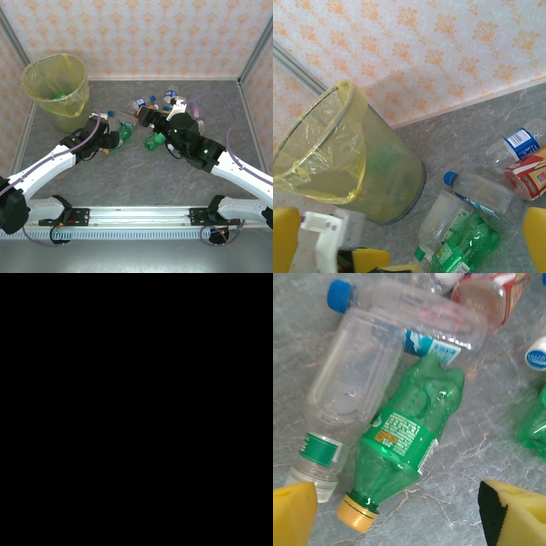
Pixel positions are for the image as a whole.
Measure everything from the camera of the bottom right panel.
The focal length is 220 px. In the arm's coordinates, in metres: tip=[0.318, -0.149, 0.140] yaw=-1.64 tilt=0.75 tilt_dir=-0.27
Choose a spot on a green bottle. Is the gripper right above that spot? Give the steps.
Green bottle: pixel (406, 438)
Spot straight below the gripper: (377, 484)
Error right in the image ~ 0.021 m
Error up in the image ~ 0.034 m
Image right, in the arm's axes = (cos(yaw), sin(yaw)) = (cos(-1.64), sin(-1.64)) = (-0.069, -0.998)
Image up, in the arm's axes = (-sin(yaw), cos(yaw)) = (0.998, -0.069)
Move = error right * image right + error up * image up = 0.021 * (-0.069, -0.998) + 0.034 * (0.998, -0.069) = (0.032, -0.023) m
Target = tip + move = (0.318, -0.149) + (0.032, -0.023) = (0.350, -0.172) m
Distance to move = sqrt(0.032**2 + (-0.023)**2) = 0.039 m
Lined up (within 0.02 m)? 0.039 >= 0.02, so no
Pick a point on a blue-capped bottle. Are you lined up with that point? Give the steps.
Blue-capped bottle: pixel (406, 318)
Spot straight below the gripper: (377, 484)
Error right in the image ~ 0.026 m
Error up in the image ~ 0.149 m
Image right, in the arm's axes = (cos(yaw), sin(yaw)) = (cos(-1.64), sin(-1.64)) = (-0.069, -0.998)
Image up, in the arm's axes = (-sin(yaw), cos(yaw)) = (0.998, -0.069)
Move = error right * image right + error up * image up = 0.026 * (-0.069, -0.998) + 0.149 * (0.998, -0.069) = (0.147, -0.036) m
Target = tip + move = (0.318, -0.149) + (0.147, -0.036) = (0.465, -0.185) m
Distance to move = sqrt(0.147**2 + (-0.036)**2) = 0.151 m
Lined up (within 0.02 m)? 0.151 >= 0.02, so no
